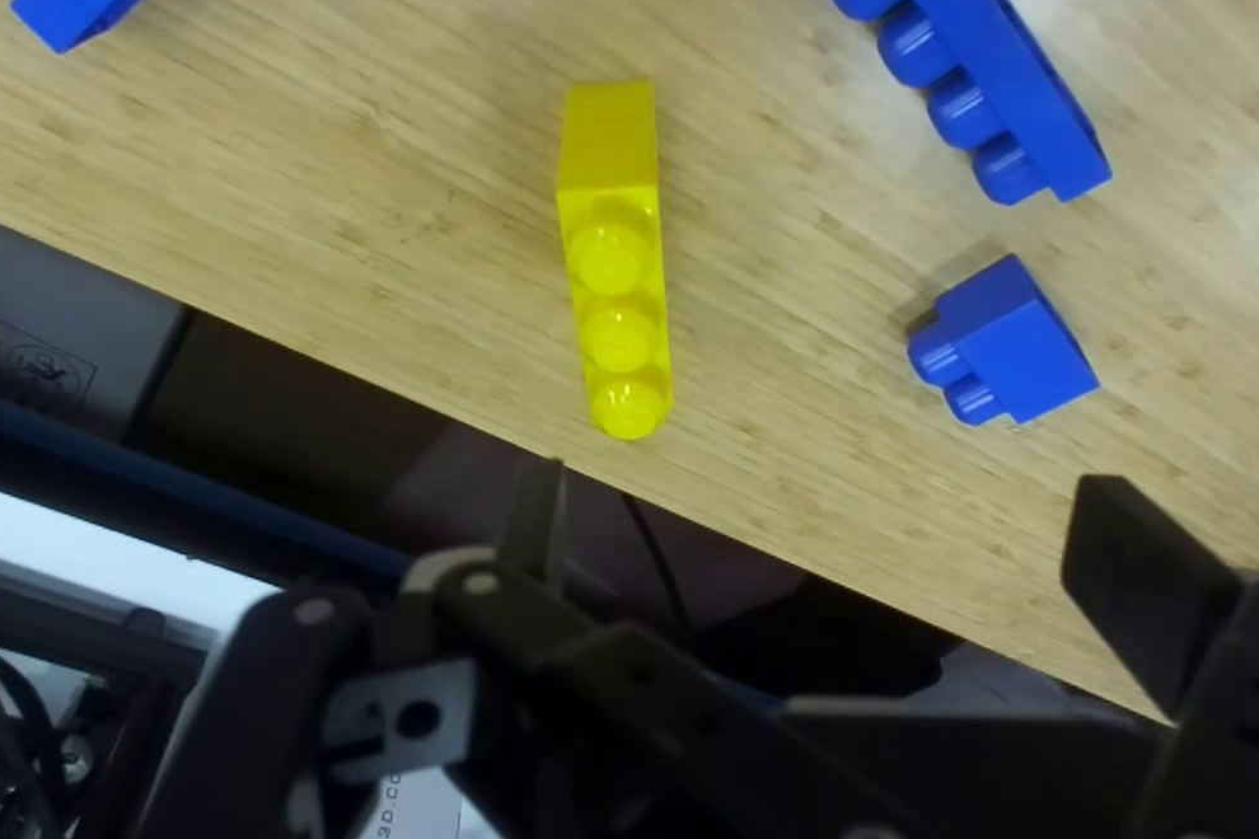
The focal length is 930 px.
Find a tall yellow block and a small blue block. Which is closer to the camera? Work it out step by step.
Tall yellow block: pixel (616, 263), depth ≈ 27.6 cm
Small blue block: pixel (1011, 337), depth ≈ 37.9 cm
Comparison: 27.6 < 37.9
Closer to the camera: tall yellow block
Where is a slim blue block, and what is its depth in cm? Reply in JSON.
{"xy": [972, 66], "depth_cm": 29.7}
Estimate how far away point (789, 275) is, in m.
0.395
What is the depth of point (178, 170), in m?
0.360
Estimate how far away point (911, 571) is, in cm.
54.2
